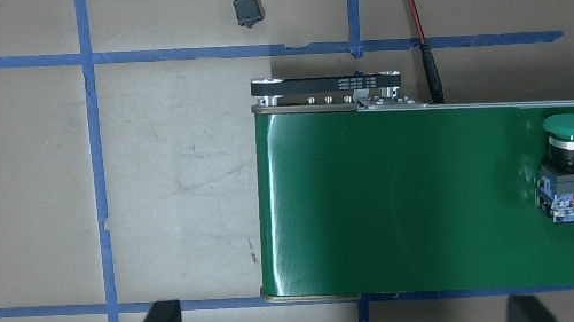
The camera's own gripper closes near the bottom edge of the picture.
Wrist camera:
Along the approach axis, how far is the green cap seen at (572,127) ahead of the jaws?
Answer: Around 23.8 cm to go.
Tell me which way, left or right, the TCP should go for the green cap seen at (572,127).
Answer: It's right for the green cap seen at (572,127).
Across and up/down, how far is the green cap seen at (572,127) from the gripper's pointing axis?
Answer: Move the gripper 18.8 cm to the right and 2.4 cm up.
